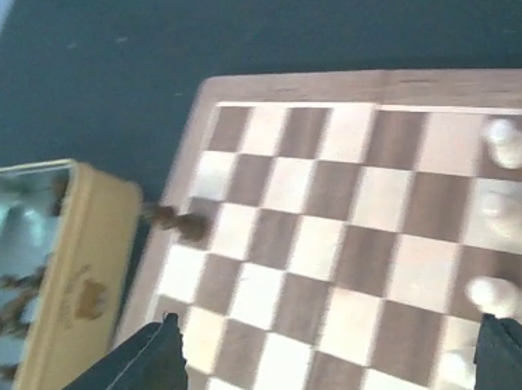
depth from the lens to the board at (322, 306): 26.2 cm
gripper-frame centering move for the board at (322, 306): left by 0.2 cm, down by 10.7 cm
